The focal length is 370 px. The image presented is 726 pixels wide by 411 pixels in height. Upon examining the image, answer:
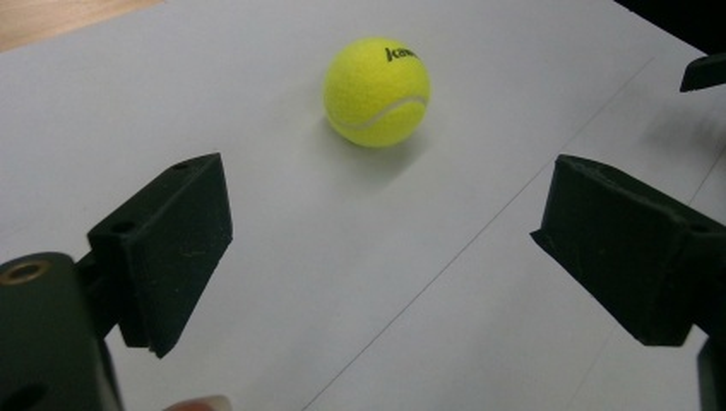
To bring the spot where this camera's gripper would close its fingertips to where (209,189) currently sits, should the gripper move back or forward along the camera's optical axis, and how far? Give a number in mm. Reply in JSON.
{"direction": "back", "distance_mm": 20}

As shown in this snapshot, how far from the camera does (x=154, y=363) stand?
0.168 meters

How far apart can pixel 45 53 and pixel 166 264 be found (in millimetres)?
282

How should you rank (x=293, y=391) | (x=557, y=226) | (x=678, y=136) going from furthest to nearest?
(x=678, y=136)
(x=293, y=391)
(x=557, y=226)

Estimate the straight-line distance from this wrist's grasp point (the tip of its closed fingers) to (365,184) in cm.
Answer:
12.9

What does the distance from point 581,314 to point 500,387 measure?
0.071 metres

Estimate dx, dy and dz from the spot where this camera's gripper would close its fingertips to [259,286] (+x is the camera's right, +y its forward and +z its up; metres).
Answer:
(-0.059, 0.086, -0.047)

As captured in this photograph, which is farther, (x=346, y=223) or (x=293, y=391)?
(x=346, y=223)

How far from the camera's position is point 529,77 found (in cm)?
32.1

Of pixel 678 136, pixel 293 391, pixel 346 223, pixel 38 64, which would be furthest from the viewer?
pixel 678 136

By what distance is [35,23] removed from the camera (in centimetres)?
29.6

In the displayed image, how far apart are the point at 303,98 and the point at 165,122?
9.3 cm

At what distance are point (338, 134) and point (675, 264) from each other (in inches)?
8.29

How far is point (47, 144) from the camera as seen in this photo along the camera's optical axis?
218mm

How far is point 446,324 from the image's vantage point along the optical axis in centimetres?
20.0

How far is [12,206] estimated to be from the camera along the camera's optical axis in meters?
0.197

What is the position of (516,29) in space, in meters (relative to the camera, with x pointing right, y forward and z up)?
(0.147, 0.355, 0.169)

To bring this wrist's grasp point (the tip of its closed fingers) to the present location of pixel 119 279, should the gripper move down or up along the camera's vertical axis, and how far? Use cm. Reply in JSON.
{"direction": "down", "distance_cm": 1.8}

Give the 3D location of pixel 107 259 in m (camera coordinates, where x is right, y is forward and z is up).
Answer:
(-0.044, 0.064, -0.009)

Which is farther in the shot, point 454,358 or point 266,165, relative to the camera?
point 266,165

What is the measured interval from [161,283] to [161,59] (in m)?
0.254

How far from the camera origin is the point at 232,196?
21.8cm

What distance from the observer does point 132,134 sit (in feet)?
0.754

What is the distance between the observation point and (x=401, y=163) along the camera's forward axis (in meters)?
0.250

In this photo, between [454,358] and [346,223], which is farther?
[346,223]

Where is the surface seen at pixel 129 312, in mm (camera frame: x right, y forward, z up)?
(-43, 67, -19)

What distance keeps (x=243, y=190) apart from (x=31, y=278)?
0.162 m
